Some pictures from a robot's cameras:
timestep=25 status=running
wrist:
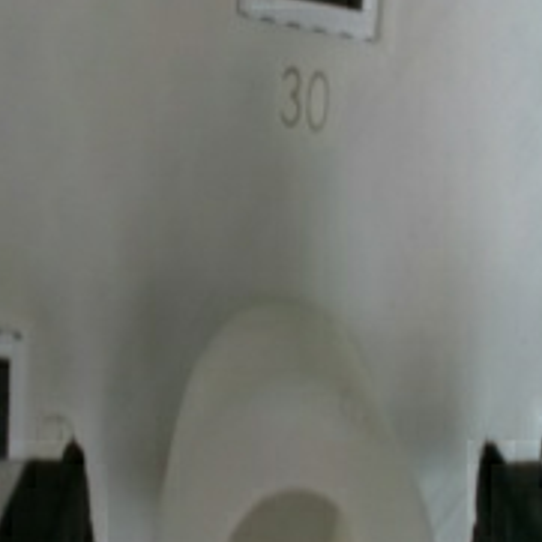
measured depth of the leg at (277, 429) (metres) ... 0.064
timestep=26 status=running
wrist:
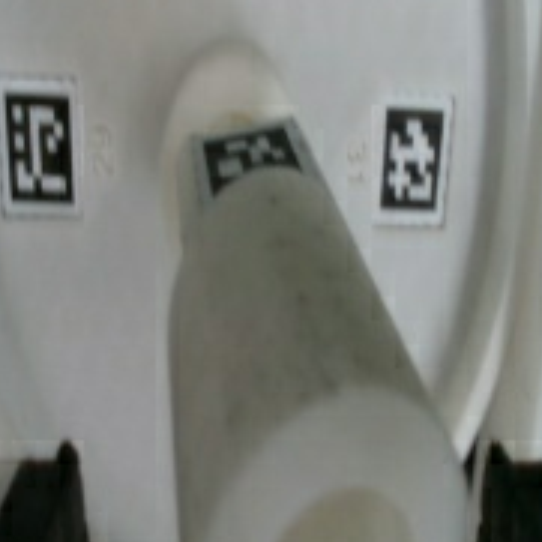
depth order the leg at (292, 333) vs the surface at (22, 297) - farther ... surface at (22, 297)
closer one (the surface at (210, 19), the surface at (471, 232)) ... surface at (210, 19)
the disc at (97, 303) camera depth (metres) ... 0.162
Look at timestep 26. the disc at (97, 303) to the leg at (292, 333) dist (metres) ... 0.117
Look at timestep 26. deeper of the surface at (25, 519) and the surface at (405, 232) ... surface at (405, 232)
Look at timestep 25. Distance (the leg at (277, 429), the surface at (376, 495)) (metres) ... 0.015
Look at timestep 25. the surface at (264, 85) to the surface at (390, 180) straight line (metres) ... 0.026
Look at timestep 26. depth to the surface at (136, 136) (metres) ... 0.153
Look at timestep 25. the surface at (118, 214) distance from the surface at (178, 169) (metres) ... 0.012
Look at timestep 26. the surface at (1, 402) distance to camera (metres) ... 0.160
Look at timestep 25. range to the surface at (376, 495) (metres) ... 0.067
